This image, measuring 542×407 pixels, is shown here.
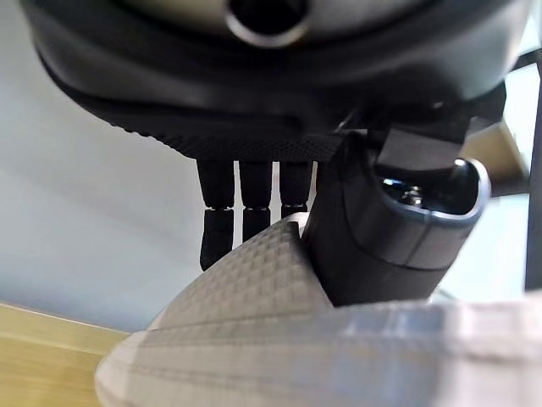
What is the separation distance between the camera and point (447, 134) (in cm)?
5.0

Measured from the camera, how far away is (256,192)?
0.489 feet

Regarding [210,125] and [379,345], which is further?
[210,125]

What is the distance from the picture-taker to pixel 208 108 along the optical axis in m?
0.053

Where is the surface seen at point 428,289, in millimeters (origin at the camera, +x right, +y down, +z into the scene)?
(36, 19, 63)

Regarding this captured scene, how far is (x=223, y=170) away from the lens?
132mm

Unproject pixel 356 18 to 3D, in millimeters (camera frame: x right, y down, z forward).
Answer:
(11, -29, 39)

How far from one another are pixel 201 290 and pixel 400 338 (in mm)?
56

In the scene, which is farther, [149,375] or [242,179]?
[242,179]

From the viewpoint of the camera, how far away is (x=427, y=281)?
62mm

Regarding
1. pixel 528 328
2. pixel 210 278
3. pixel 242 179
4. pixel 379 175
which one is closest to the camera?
pixel 528 328

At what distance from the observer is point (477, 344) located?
0.111 feet

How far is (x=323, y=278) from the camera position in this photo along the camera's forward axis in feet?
0.221

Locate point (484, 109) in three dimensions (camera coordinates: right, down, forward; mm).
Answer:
(39, -20, 50)

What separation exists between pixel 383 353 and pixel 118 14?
0.214 feet

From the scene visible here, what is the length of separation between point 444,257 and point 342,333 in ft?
0.102

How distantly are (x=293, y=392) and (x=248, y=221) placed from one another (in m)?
0.112

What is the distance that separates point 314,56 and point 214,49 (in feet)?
0.056

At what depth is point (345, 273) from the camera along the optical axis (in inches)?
2.50

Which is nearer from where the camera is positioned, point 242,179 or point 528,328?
point 528,328

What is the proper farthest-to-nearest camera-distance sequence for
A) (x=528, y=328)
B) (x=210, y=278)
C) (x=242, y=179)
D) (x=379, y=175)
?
(x=242, y=179)
(x=210, y=278)
(x=379, y=175)
(x=528, y=328)

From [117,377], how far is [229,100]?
8.2cm

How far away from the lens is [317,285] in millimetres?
62
